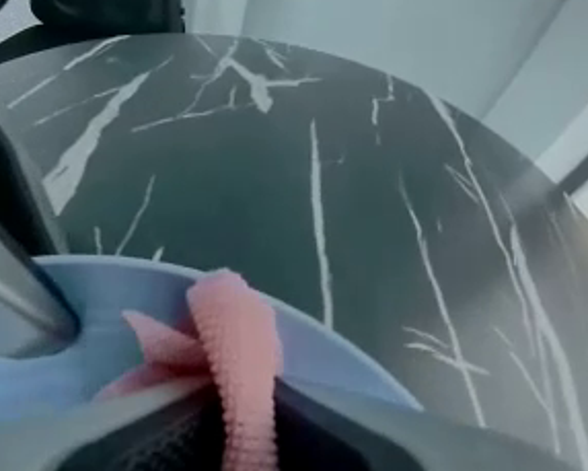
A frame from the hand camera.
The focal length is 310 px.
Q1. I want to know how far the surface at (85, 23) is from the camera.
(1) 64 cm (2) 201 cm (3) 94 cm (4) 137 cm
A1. (1)

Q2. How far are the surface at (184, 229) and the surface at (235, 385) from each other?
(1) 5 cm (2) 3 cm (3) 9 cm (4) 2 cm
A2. (3)

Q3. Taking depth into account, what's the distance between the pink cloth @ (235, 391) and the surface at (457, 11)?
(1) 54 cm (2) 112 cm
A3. (1)

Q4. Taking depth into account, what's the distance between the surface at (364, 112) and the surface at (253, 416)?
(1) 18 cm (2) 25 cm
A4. (2)

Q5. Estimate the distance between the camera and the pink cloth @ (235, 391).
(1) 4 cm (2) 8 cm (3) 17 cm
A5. (2)

